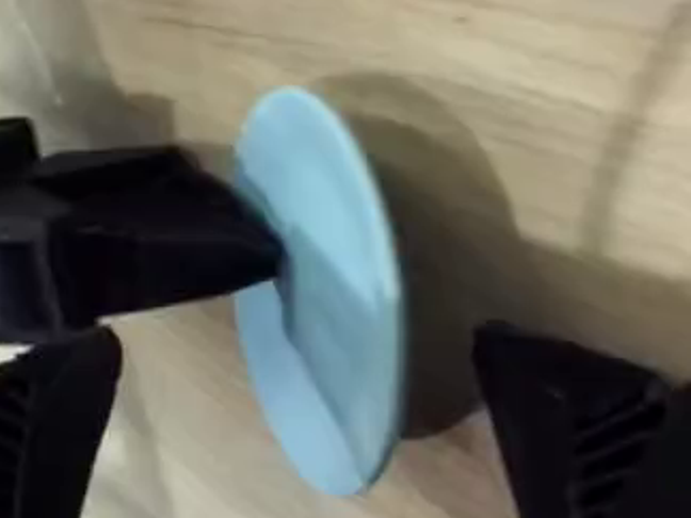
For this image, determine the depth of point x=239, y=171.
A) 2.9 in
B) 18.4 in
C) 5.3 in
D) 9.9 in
D

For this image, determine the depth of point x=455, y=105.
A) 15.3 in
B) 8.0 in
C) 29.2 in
B

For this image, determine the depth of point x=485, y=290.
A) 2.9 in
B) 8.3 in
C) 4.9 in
B

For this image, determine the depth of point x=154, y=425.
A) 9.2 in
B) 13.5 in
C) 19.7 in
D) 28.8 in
B

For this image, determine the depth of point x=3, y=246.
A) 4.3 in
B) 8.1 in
B

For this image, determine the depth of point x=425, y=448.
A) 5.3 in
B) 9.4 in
B

